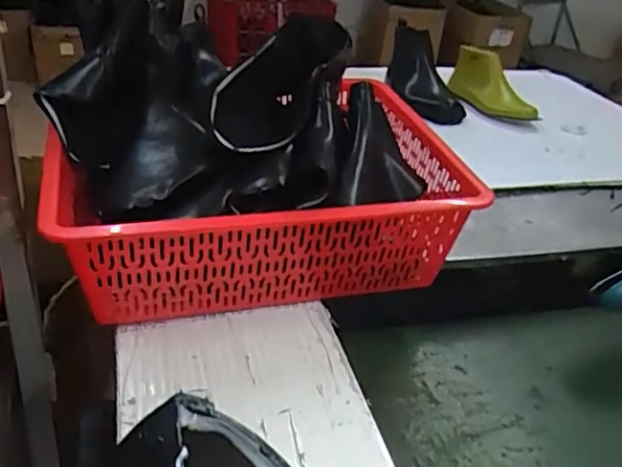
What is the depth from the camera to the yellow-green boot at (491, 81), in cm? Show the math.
Opposite edges: (456, 62), (538, 118)
True span across the line of sight ≈ 21.3 cm
Apparent span = √((538 - 456)² + (118 - 62)²) = 99 px
Focal length ≈ 610 px
Distance = focal length · true span / apparent span = 610 · 21.3 / 99 = 131.2 cm
